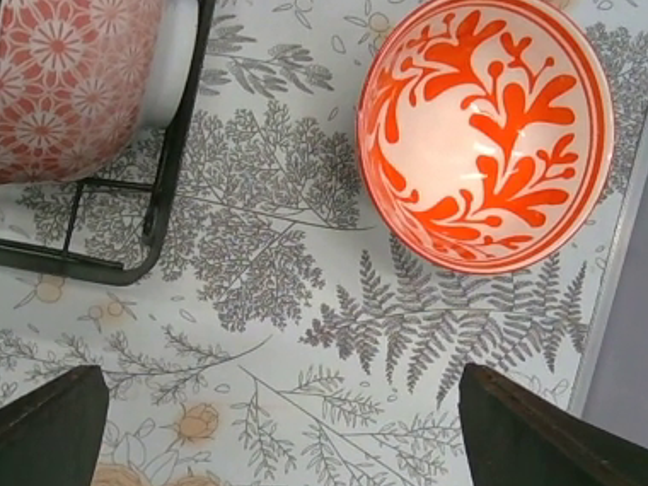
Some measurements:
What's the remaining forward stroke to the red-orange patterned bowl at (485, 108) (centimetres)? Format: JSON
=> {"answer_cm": 19}
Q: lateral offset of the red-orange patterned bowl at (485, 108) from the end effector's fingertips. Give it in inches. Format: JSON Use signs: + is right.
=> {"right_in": 4}
